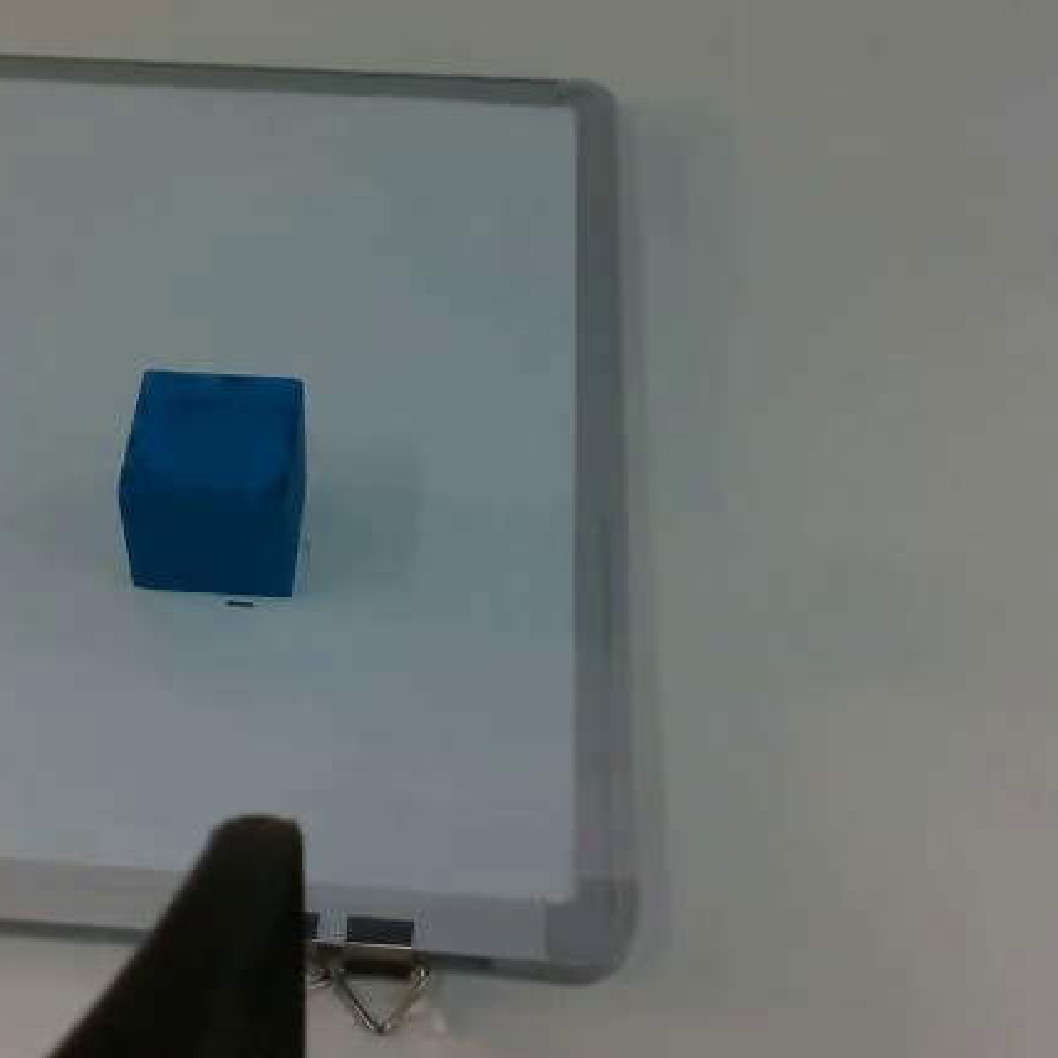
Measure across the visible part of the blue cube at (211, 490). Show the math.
True size ~ 6.6 cm
Endpoints: (205, 591), (218, 376)
Size in pixels = sqrt((218 - 205)**2 + (591 - 376)**2) = 215 px
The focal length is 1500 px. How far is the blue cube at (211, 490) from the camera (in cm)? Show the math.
Depth = focal length * true size / size in pixels = 1500 * 6.6 / 215 = 46.0 cm
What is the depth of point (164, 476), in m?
0.433
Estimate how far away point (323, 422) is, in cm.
51.3
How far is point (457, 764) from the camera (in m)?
0.428
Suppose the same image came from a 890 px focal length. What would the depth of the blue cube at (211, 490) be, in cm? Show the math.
Depth = focal length * true size / size in pixels = 890 * 6.6 / 215 = 27.3 cm
